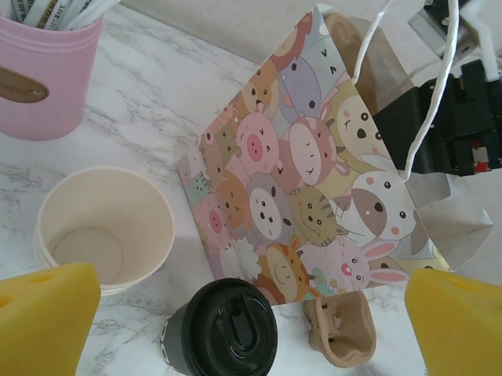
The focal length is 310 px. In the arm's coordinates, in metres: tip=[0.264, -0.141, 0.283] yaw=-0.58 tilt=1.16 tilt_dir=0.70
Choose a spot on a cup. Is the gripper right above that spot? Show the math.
Cup: at (105, 217)
Going straight down, the gripper lands at: (95, 341)
Gap right in the image ≈ -0.028 m (measured in the arm's xy plane; from this camera angle, the point appears right of the landing spot)
Gap up in the image ≈ 0.096 m
Image right, in the arm's axes = (cos(yaw), sin(yaw)) = (cos(-0.58), sin(-0.58)) = (0.836, -0.548)
Image up, in the arm's axes = (-sin(yaw), cos(yaw)) = (0.548, 0.836)
Move = gap right × image right + gap up × image up = -0.028 × (0.836, -0.548) + 0.096 × (0.548, 0.836) = (0.029, 0.096) m
Goal = tip + move = (0.264, -0.141) + (0.029, 0.096) = (0.293, -0.045) m
Length of the move = √(0.029² + 0.096²) = 0.100 m
Lined up (within 0.02 m)? 0.100 ≥ 0.02, so no
